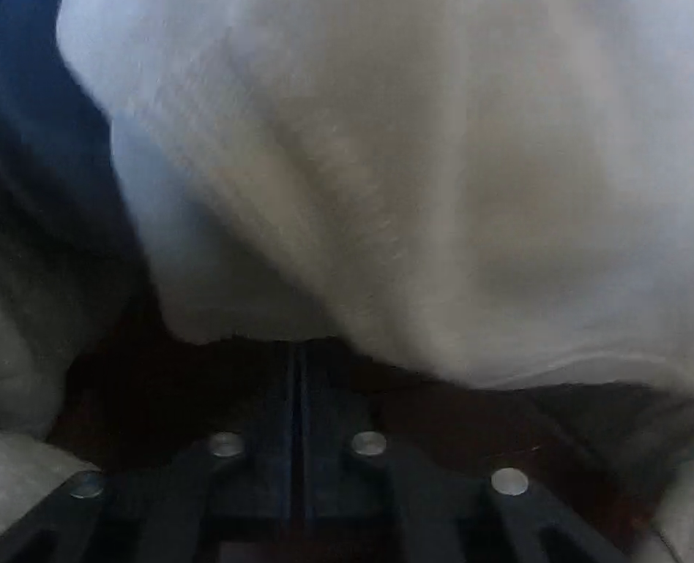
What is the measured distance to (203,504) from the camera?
6.8 cm

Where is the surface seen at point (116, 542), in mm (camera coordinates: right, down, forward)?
(-39, 48, 62)

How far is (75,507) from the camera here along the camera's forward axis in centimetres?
6.1

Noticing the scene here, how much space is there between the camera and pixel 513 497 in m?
0.071

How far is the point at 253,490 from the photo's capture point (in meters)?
0.078

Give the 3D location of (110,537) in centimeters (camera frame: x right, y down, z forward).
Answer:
(-3.9, 4.6, 6.1)

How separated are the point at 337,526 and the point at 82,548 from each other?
0.045 metres

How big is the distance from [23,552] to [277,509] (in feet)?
0.152

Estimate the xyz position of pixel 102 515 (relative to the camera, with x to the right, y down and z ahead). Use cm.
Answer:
(-4.0, 4.1, 6.1)

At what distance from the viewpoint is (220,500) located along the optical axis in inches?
2.94

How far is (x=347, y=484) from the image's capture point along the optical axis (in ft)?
0.271

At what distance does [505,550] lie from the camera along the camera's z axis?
0.204ft

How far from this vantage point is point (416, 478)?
3.12 inches

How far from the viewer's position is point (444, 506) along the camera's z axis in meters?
0.072
